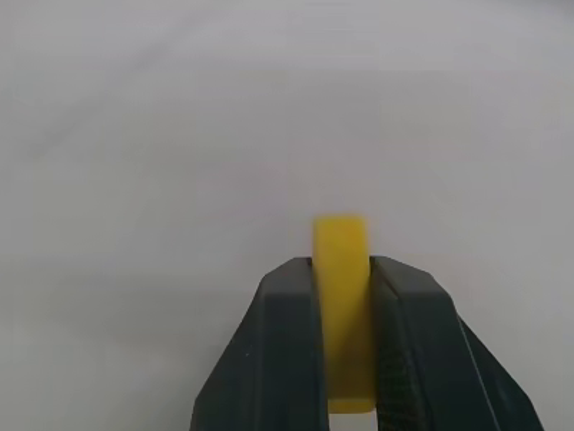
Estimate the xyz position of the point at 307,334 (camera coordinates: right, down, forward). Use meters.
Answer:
(0.003, 0.015, 0.070)

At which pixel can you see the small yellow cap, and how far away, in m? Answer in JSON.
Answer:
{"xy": [342, 301], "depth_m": 0.088}

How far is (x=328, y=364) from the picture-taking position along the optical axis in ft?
0.274

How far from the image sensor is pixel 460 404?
0.062 metres

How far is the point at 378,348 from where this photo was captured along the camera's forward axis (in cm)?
8.3

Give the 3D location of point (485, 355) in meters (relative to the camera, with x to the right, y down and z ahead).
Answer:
(0.024, 0.017, 0.069)

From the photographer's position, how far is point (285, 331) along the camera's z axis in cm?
7.1

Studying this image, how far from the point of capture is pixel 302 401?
0.203ft

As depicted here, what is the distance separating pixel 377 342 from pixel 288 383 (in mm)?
23

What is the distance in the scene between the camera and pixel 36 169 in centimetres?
17.3

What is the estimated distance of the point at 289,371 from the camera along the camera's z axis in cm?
6.5

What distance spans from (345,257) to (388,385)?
0.92 inches

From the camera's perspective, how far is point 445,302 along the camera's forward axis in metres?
0.075
